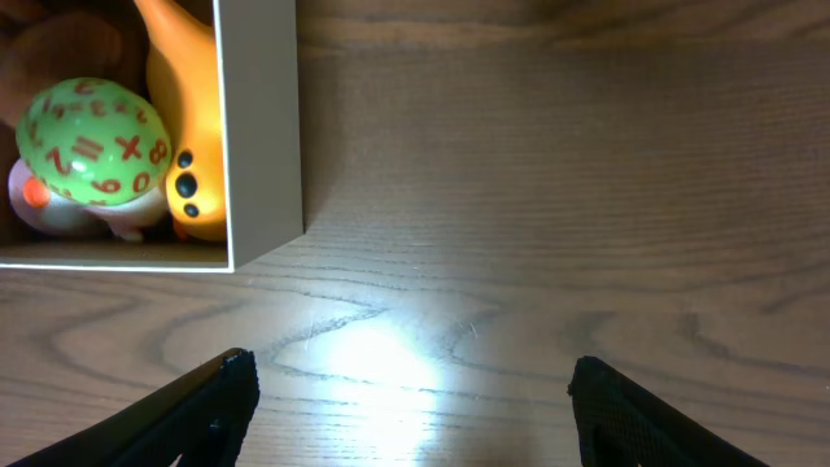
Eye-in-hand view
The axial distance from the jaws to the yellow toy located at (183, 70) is 7.0 in.
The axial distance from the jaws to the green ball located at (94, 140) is 4.9 in.
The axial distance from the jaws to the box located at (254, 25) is 7.0 in.
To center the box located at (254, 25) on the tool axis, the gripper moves 3.3 in to the left and 3.1 in up.
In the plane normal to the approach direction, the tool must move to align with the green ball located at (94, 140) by 5.9 in to the left and 1.1 in up.
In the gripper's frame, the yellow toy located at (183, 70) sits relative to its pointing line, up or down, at 2.2 in up.
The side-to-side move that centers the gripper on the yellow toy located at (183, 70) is 5.1 in to the left.
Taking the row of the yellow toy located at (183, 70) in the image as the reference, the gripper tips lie below it.
